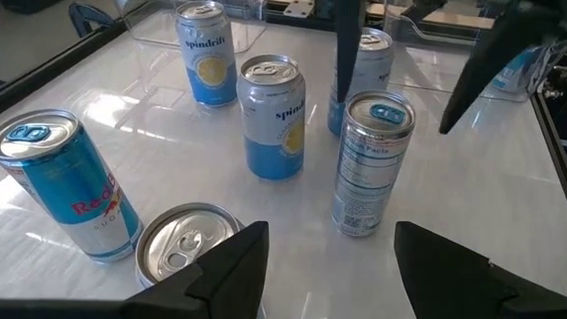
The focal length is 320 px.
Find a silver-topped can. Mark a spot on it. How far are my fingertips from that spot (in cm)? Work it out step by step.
Where the fingertips would meet: at (337, 237), depth ≈ 11.0 cm
Silver-topped can: at (193, 226), depth ≈ 18.2 cm
Forward = object depth - fingertip depth = 18.2 - 11.0 = 7.2 cm
Right of the fingertips ≈ -7.5 cm
Down from the fingertips ≈ 0.7 cm
Distance = √(forward² + right² + down²) = √(7.2² + (-7.5)² + 0.7²) = 10.4 cm
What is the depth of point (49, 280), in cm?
28.3
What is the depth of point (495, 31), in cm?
18.5
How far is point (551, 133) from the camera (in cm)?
43.9
